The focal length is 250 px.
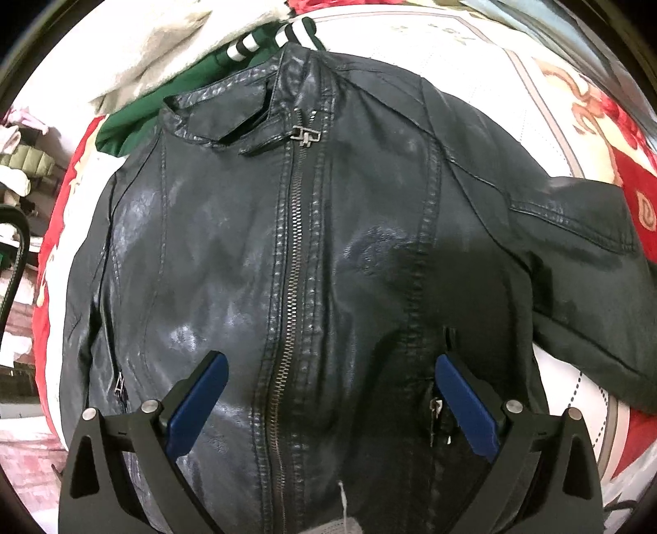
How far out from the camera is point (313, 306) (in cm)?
16.1

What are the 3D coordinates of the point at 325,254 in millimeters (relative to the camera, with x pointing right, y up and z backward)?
(-4, 16, -167)

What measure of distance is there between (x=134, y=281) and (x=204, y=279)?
0.369 feet

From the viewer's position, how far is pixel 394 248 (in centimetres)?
16.0

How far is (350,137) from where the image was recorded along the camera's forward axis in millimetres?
181

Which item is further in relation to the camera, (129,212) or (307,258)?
(129,212)

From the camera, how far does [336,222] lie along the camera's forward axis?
170 millimetres

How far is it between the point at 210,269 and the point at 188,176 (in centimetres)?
11.4

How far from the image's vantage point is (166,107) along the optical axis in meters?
0.22

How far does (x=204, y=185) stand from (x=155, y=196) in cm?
7.9

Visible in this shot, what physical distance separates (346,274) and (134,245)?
0.24m

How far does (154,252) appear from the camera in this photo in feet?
0.70

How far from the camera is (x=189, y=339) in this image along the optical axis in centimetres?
18.0

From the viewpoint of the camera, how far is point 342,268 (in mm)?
165

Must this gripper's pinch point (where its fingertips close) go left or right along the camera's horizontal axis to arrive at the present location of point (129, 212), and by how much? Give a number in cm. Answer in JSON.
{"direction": "left", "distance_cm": 24.9}

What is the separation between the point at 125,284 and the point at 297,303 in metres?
0.22

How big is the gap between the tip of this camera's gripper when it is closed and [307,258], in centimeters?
6.3

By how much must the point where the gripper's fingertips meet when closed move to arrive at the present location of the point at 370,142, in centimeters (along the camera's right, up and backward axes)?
(3.1, 14.3, -4.7)

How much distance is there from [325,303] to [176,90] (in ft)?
1.08

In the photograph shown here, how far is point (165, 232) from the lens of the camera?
21.1 cm

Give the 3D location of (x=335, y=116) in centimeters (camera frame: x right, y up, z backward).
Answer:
(0.3, 14.0, -18.6)

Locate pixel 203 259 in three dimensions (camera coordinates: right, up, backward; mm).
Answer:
(-107, 16, -192)
